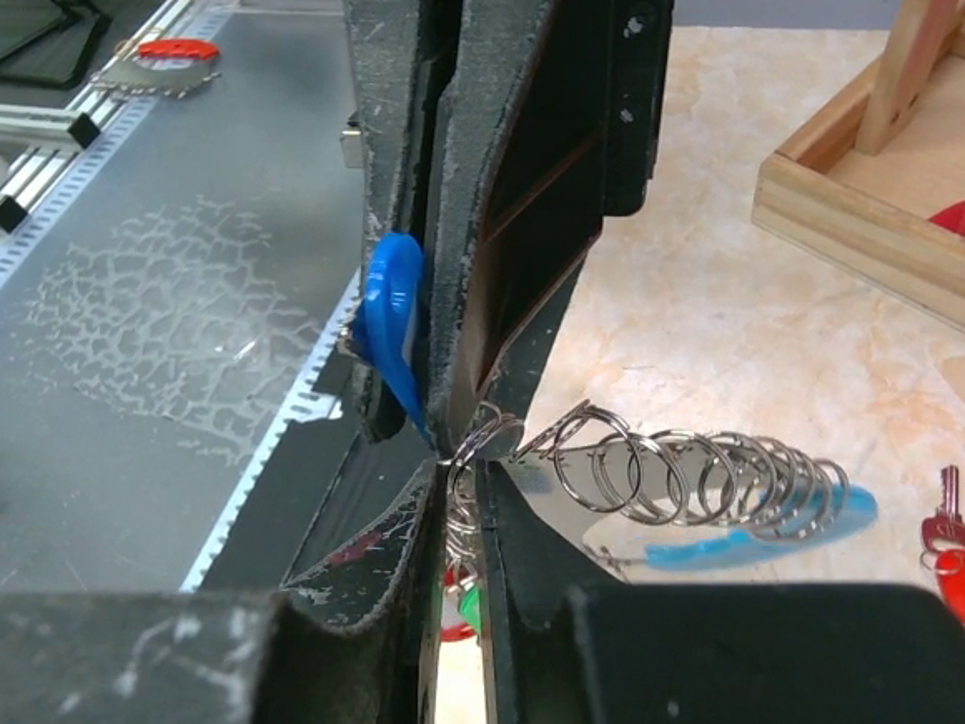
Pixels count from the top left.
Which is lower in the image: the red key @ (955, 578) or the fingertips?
The red key @ (955, 578).
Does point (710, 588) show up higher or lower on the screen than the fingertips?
Lower.
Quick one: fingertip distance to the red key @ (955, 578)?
About 12.1 inches.
